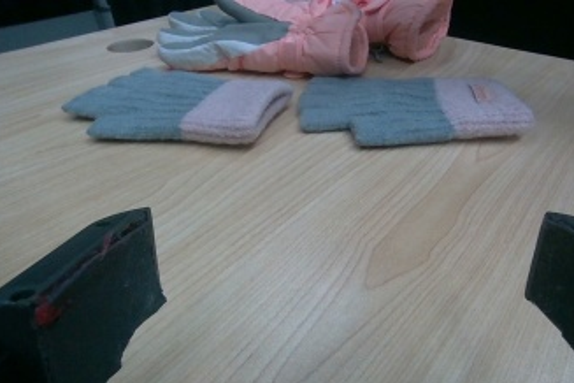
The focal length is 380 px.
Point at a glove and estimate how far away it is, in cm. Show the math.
Position in the image: (153, 106)
Edge pixels: (67, 102), (281, 109)
Size in the image = √((281 - 67)² + (109 - 102)²) = 214 px
Real size ≈ 15.9 cm
Depth = focal length · real size / size in the image = 380 · 15.9 / 214 = 28.2 cm
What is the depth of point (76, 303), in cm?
6.2
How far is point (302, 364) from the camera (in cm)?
13.4
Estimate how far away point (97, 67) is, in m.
0.371
